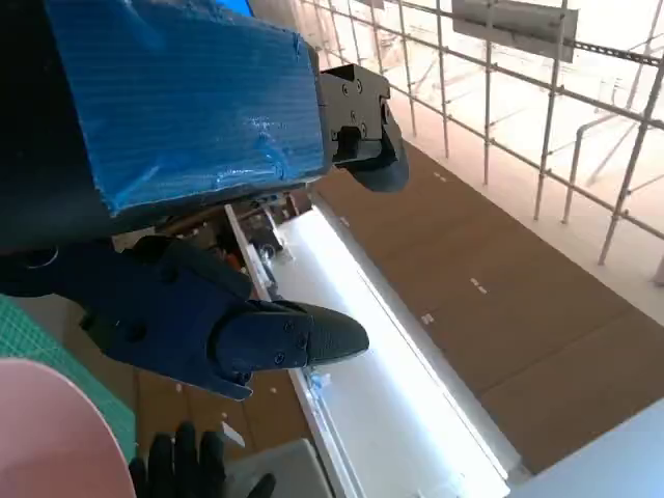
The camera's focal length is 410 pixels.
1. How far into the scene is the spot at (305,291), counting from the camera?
Looks like 2.91 m.
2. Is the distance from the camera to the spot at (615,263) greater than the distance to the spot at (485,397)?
yes
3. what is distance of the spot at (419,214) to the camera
Maybe 2.80 m.
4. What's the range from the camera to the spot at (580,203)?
About 2.77 m.
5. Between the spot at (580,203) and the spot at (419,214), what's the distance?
Around 1.11 m, point to point.
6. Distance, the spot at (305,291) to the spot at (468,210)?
Just about 1.24 m.
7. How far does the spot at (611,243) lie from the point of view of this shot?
Roughly 2.56 m from the viewpoint.
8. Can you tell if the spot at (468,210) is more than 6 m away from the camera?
no
